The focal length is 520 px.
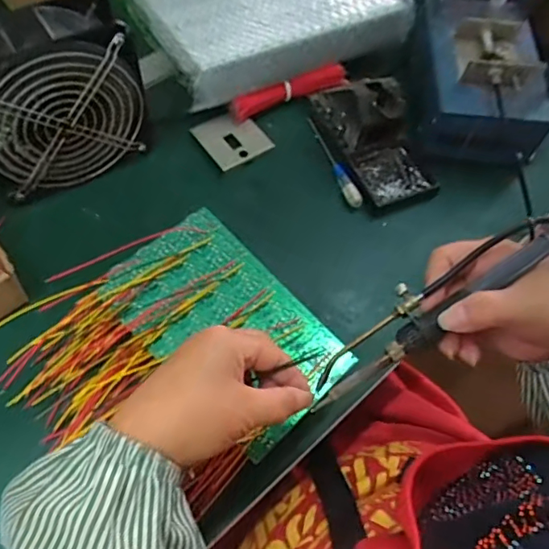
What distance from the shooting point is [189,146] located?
21.43 inches

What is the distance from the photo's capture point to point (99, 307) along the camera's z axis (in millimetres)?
393

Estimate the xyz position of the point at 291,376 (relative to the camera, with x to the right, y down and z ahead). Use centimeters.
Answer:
(1.1, 6.3, 32.4)

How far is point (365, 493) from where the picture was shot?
404 mm

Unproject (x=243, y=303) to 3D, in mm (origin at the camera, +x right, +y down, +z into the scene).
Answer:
(-24, 22, 403)

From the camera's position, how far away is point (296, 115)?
587 mm

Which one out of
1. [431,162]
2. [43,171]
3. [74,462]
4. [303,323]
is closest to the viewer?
[74,462]

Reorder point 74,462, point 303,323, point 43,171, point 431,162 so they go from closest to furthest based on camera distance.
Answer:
point 74,462 < point 303,323 < point 43,171 < point 431,162

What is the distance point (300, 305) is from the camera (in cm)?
41.6

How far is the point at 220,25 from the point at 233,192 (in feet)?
0.629

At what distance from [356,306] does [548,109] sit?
271 millimetres

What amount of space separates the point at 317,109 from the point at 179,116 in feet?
0.492

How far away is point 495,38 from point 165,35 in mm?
341

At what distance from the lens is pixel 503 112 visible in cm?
49.7

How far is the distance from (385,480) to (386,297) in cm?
15.2

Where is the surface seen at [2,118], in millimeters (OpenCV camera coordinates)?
(-214, -122, 411)

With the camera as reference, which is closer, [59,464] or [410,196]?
[59,464]

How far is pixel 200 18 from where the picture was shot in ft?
1.879

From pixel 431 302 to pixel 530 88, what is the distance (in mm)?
293

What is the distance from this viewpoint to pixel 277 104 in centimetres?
58.4

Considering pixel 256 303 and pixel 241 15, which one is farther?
pixel 241 15

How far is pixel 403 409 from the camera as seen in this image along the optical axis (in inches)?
20.56

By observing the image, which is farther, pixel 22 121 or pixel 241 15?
pixel 241 15
